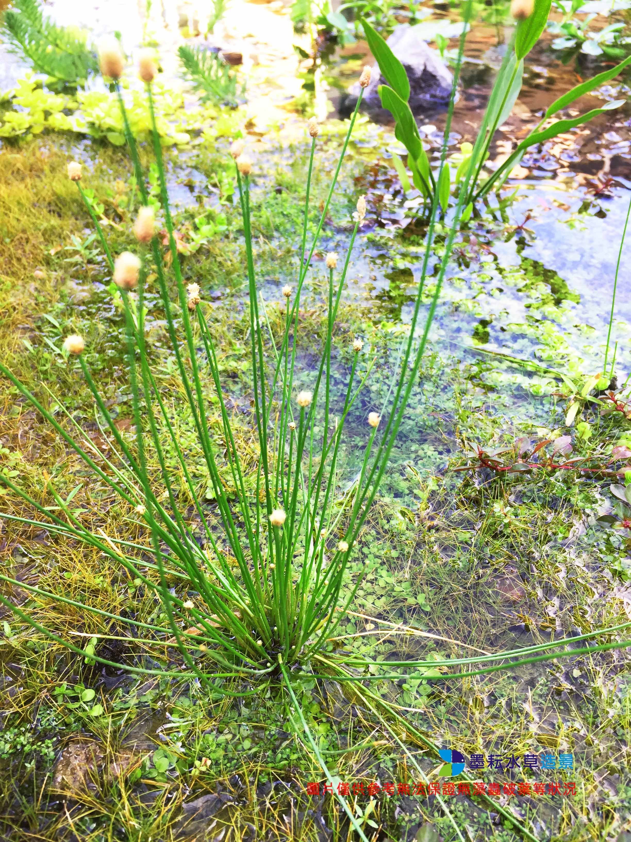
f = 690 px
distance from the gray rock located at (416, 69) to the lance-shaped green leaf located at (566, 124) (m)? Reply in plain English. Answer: The 3D distance between the gray rock located at (416, 69) and the lance-shaped green leaf located at (566, 124) comes to 0.380 m.
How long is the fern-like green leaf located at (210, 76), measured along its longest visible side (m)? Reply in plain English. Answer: A ruler laid along the fern-like green leaf located at (210, 76) would read about 0.110 m.
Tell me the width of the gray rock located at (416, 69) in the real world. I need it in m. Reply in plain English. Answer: In reality, the gray rock located at (416, 69) is 0.111 m wide.
